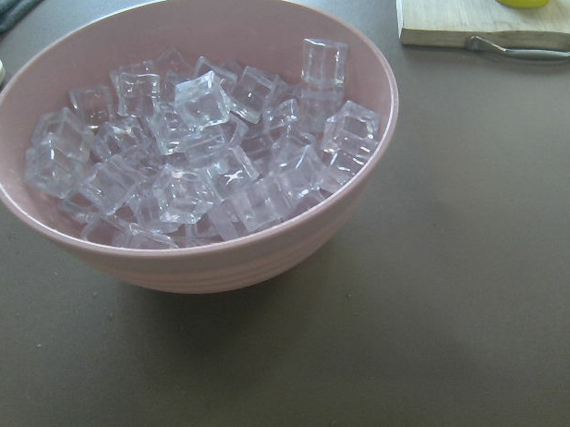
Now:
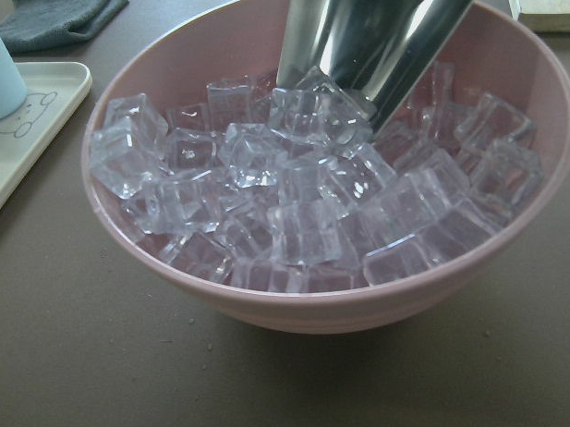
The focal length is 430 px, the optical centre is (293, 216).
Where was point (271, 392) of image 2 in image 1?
[164, 351]
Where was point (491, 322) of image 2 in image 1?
[352, 286]
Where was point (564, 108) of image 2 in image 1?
[389, 110]
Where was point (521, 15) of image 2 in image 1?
[403, 29]
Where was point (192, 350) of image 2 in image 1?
[94, 320]
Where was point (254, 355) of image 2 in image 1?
[151, 321]
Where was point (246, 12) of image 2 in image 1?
[146, 17]
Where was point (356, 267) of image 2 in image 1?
[224, 236]
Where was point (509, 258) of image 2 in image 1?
[372, 235]
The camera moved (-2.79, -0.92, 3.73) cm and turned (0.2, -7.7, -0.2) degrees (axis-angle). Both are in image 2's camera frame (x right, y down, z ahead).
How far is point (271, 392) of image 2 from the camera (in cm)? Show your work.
In image 1: (164, 351)
Lens distortion: small
Without the rotation = (164, 351) rotated by (-0.2, 7.7, 0.2) degrees = (224, 348)
Disparity in x = 224 - 271 = -47 px
Pixels from centre = 224 - 293 = -69 px
Depth = (focal length · move right - pixels from centre · move ahead) / disparity = (430 · (-2.79) - (-69) · 3.73) / (-47) = (-1199.7 - (-257.37)) / (-47) = -942.33 / (-47) = 20.0 cm
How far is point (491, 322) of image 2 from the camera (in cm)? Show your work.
In image 1: (352, 286)
Lens distortion: small
Without the rotation = (352, 286) rotated by (-0.2, 7.7, 0.2) degrees = (412, 290)
Disparity in x = 412 - 491 = -79 px
Pixels from centre = 412 - 293 = 119 px
Depth = (focal length · move right - pixels from centre · move ahead) / disparity = (430 · (-2.79) - 119 · 3.73) / (-79) = (-1199.7 - 443.87) / (-79) = -1643.57 / (-79) = 20.8 cm
